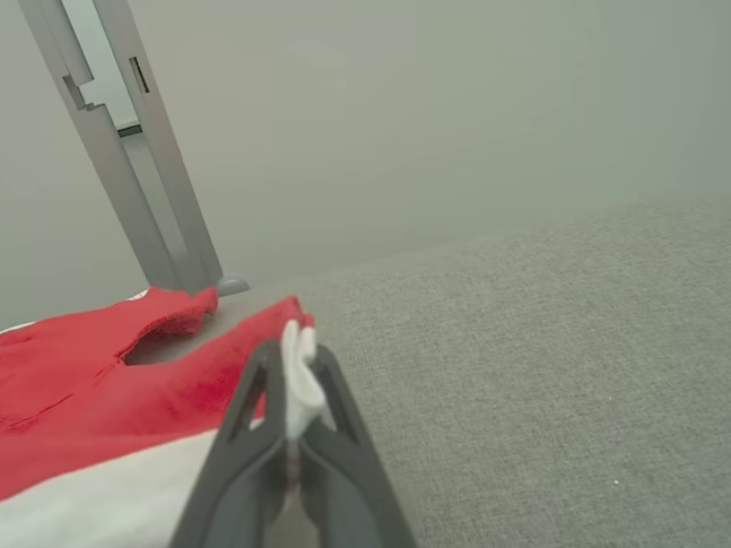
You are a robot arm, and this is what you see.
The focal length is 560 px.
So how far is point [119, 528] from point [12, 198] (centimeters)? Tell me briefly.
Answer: The segment joining point [119, 528] and point [12, 198] has a length of 62.7 cm.
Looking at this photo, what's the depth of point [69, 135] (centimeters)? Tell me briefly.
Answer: The distance from the camera to point [69, 135] is 56.9 cm.
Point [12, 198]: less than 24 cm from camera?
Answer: No
